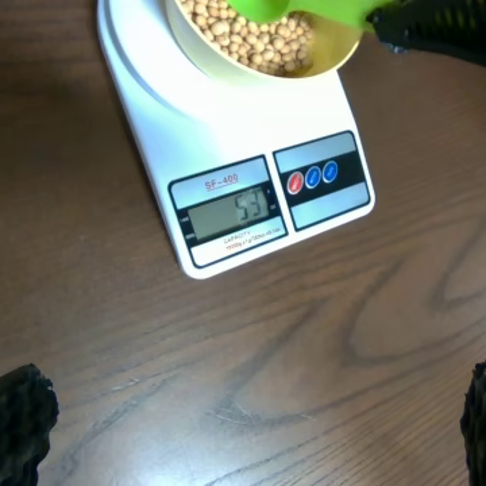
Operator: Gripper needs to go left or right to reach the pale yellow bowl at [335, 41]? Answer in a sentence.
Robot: Relative to the gripper, the pale yellow bowl is on the right.
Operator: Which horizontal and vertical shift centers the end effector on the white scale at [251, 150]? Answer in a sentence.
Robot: Relative to where the gripper currently aims, the white scale lies 7 mm to the left and 1 mm up.
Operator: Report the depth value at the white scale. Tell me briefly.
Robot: The white scale is at a depth of 282 mm.
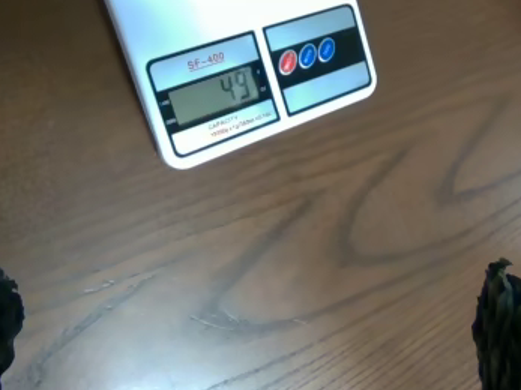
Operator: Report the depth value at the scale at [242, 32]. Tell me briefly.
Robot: The scale is at a depth of 286 mm.
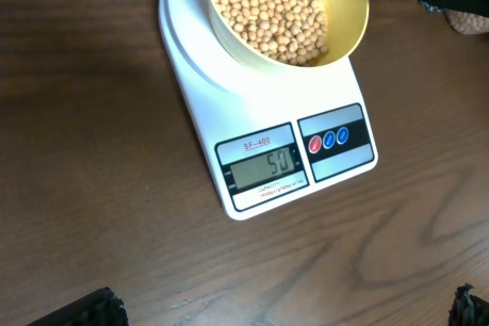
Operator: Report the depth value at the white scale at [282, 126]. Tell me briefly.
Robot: The white scale is at a depth of 286 mm.
